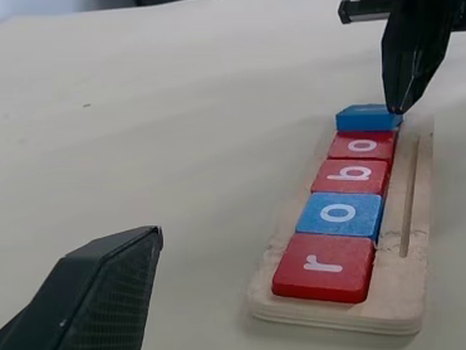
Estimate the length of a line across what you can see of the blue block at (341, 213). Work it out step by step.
Real size ≈ 3.1 cm
Opposite edges: (303, 210), (381, 218)
Size in the image = √((381 − 303)² + (218 − 210)²) = 78 px
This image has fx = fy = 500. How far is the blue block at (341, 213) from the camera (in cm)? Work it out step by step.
Depth = focal length × real size ÷ size in the image = 500 × 3.1 ÷ 78 = 19.9 cm
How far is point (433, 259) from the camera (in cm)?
18.1
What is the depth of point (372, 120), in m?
0.253
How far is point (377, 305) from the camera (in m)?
0.156
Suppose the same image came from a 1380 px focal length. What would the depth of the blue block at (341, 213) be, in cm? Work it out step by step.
Depth = focal length × real size ÷ size in the image = 1380 × 3.1 ÷ 78 = 54.8 cm
